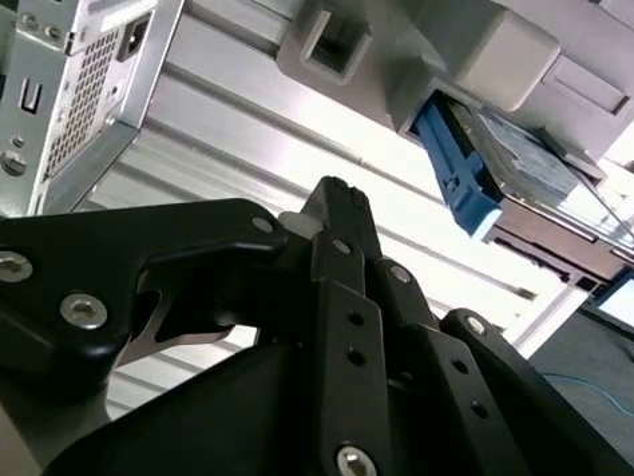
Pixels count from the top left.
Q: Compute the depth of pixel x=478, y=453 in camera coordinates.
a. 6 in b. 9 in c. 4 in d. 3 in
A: d
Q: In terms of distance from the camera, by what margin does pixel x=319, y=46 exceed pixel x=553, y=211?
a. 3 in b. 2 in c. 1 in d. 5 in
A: a
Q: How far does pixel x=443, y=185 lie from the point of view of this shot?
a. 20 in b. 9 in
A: b
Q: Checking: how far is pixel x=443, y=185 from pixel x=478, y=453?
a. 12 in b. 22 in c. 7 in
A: c
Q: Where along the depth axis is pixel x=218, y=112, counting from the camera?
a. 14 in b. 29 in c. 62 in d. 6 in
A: a
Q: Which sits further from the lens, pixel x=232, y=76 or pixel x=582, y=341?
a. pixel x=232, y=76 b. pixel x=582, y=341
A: b
